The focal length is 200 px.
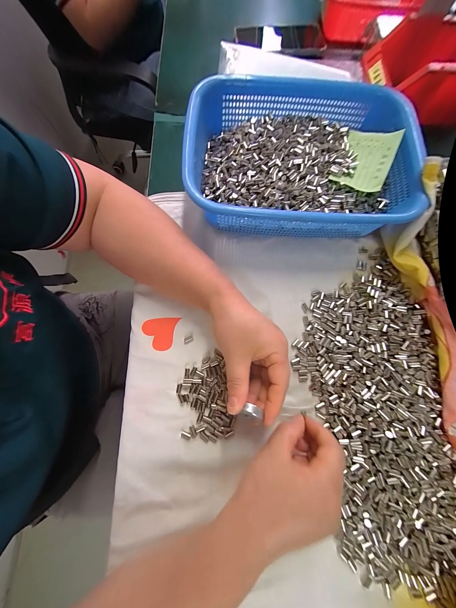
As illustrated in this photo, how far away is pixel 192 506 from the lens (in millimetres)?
216

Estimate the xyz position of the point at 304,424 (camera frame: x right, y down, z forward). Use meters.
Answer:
(0.076, 0.120, 0.202)

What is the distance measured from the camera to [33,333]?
0.19 meters

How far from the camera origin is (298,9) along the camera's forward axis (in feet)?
1.52

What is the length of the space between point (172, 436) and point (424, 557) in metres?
0.28

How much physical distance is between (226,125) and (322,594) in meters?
0.58

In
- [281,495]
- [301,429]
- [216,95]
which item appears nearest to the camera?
[281,495]

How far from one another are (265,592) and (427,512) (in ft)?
0.60

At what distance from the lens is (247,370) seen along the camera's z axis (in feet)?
0.62

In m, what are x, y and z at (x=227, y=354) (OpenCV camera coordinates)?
(-0.001, 0.049, 0.195)

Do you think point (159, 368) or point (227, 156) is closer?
point (159, 368)

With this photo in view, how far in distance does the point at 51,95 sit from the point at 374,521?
1.30 meters

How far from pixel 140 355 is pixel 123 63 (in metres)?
0.83

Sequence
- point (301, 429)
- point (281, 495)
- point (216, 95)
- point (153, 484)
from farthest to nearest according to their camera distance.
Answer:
point (216, 95), point (153, 484), point (301, 429), point (281, 495)

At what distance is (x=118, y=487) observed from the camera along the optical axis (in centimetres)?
21.7

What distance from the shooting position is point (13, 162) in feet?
0.50

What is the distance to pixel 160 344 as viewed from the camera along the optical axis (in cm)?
25.3

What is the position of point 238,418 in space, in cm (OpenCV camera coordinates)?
(1.3, 13.8, 24.5)

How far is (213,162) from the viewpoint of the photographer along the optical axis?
28.1 centimetres

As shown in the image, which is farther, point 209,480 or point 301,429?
point 209,480

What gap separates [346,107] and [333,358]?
0.34 metres

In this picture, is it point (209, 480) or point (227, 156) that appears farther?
point (227, 156)

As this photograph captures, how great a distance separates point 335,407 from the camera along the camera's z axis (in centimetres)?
23.6
